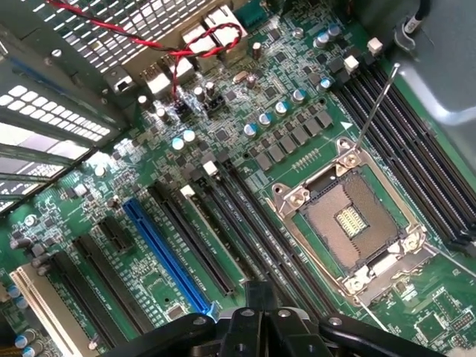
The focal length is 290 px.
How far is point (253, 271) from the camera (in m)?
0.20
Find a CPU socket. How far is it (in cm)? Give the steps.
Position in the image: (347, 224)
Opposite edges: (307, 254), (396, 190)
Span in pixels = √((396 - 307)² + (254 - 190)²) = 110 px
Physical span ≈ 7.8 cm
Depth = focal length × physical span / span in pixels = 290 × 7.8 / 110 = 20.6 cm
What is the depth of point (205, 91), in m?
0.20
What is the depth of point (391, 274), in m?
0.19
